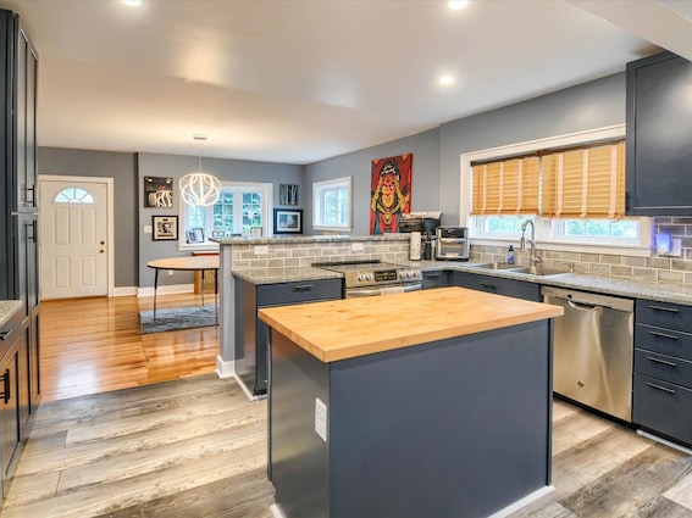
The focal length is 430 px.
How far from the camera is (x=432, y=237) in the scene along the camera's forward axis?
15.2ft

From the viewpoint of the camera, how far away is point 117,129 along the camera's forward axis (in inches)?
218

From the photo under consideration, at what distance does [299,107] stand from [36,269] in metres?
2.68

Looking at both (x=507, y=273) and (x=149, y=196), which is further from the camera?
(x=149, y=196)

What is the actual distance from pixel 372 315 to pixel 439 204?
340 centimetres

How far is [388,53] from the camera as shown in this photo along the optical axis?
2.89 metres

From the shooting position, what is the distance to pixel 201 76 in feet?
11.2

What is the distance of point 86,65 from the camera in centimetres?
325

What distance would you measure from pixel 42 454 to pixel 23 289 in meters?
0.93

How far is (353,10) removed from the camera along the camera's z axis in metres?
2.31

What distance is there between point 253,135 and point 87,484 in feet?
15.0

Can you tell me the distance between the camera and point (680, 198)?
259 cm

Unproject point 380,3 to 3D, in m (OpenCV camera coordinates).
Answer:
(0.18, -1.32, 2.22)

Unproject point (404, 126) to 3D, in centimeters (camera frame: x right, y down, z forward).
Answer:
(70, -158, 512)

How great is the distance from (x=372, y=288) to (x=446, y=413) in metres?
1.89

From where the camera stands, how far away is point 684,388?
238 centimetres

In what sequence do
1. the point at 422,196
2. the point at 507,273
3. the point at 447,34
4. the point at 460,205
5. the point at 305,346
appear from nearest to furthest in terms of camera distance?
the point at 305,346, the point at 447,34, the point at 507,273, the point at 460,205, the point at 422,196

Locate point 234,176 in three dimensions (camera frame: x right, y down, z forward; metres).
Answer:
(-2.06, -1.55, 8.12)

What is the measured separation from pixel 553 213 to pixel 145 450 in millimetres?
3489

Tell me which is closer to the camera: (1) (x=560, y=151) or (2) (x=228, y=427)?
(2) (x=228, y=427)

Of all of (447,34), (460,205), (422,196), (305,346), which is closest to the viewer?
(305,346)

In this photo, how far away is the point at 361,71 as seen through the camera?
326cm

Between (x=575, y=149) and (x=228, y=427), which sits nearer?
(x=228, y=427)
